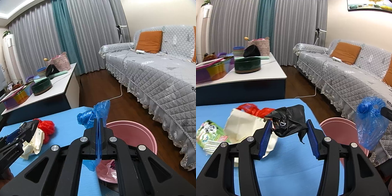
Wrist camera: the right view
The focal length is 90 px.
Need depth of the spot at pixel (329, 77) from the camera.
0.857 m

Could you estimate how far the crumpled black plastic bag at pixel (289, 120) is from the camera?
0.112 m

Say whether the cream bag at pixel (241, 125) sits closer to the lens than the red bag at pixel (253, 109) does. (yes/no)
yes

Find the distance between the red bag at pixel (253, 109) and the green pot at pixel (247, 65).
0.227 m

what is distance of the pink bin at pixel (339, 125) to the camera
0.386 m

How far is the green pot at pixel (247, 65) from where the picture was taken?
0.359 m

